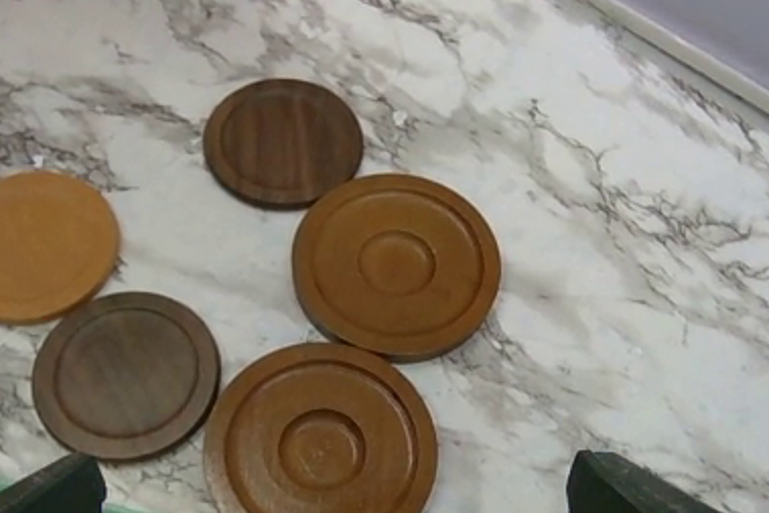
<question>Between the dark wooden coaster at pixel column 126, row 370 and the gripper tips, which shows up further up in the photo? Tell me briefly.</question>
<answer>The dark wooden coaster at pixel column 126, row 370 is further up in the photo.</answer>
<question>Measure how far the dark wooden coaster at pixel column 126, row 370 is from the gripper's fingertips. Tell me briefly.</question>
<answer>About 0.26 metres straight-line.</answer>
